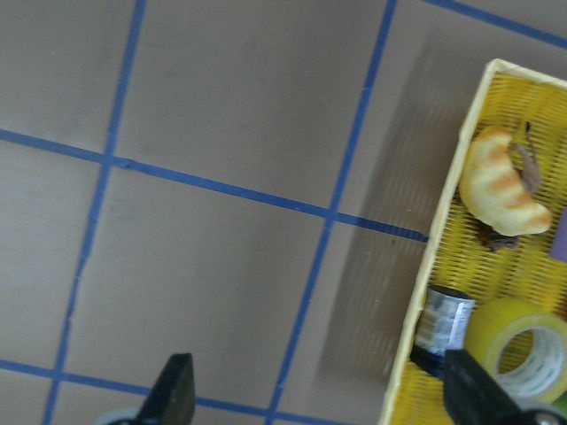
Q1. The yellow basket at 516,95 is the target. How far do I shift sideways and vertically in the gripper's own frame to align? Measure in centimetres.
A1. right: 23.3 cm, up: 15.7 cm

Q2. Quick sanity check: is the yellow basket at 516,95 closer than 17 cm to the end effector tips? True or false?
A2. false

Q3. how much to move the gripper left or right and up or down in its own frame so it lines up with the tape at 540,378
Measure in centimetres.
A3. right: 27.6 cm, down: 15.7 cm

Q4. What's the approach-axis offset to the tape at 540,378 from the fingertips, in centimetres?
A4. 28.7 cm

